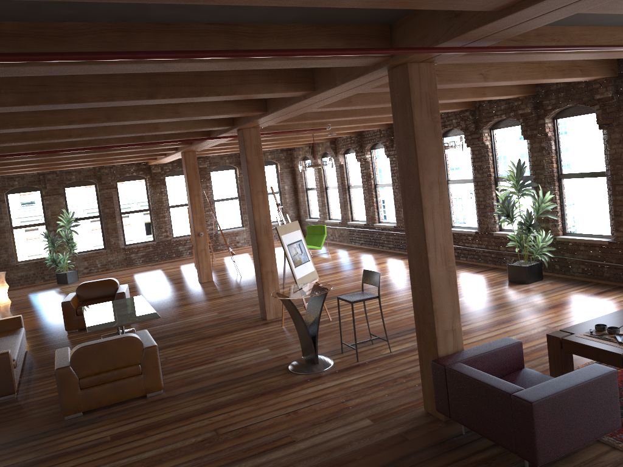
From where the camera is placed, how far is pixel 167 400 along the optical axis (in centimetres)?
587

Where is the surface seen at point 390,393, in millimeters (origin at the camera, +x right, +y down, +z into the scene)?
(786, 1842, 5377)

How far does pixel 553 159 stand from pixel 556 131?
1.51ft

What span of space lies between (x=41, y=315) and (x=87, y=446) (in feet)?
23.3

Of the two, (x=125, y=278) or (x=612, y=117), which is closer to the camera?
(x=612, y=117)

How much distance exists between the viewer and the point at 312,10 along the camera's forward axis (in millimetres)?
3739

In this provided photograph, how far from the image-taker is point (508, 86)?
882 centimetres

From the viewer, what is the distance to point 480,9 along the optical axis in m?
3.22

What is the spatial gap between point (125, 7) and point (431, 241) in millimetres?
2922

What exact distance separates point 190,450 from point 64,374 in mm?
1837

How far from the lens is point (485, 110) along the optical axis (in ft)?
33.5

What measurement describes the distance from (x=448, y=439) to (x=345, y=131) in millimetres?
8969

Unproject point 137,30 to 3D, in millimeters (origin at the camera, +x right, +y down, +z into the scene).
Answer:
(-1145, -1173, 3541)

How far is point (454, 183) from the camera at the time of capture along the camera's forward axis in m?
11.6

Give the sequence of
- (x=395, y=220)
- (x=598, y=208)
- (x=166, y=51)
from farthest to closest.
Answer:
1. (x=395, y=220)
2. (x=598, y=208)
3. (x=166, y=51)

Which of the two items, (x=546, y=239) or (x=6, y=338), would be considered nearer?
(x=6, y=338)

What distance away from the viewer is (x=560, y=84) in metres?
8.64

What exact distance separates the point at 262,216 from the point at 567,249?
5103 mm

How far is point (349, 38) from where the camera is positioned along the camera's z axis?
422cm

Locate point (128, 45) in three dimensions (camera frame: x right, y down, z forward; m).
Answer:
(-1.19, -1.07, 3.52)

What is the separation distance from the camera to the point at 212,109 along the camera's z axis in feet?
22.1

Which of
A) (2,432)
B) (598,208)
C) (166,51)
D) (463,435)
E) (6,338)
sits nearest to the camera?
(166,51)
